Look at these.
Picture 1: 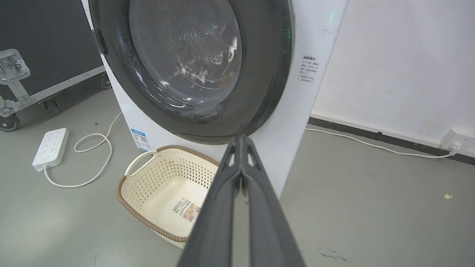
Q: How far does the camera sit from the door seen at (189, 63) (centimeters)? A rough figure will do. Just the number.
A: 48
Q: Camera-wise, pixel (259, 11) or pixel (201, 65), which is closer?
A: pixel (259, 11)
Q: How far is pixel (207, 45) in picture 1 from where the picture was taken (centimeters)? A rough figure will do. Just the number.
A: 43
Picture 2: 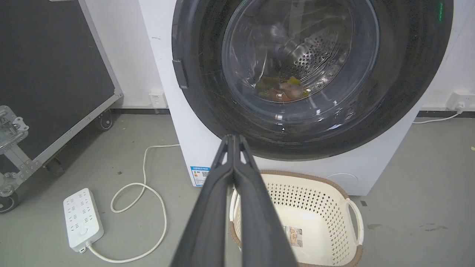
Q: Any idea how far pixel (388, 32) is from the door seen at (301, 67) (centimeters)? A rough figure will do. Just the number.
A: 17
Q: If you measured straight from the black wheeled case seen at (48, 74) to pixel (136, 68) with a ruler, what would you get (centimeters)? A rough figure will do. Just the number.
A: 40
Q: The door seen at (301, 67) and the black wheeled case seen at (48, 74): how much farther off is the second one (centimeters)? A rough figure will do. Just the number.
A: 28
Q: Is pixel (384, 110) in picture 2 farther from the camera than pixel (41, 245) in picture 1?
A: no
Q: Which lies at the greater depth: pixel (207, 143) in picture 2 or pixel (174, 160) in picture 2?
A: pixel (174, 160) in picture 2
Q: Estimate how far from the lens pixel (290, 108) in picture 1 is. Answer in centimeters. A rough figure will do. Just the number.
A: 39
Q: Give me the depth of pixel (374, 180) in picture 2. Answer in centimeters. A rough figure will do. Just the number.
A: 55
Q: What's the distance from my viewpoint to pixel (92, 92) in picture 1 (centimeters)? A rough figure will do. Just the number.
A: 123
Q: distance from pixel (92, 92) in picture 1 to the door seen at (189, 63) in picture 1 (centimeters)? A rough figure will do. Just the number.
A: 115
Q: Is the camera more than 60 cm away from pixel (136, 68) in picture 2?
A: yes
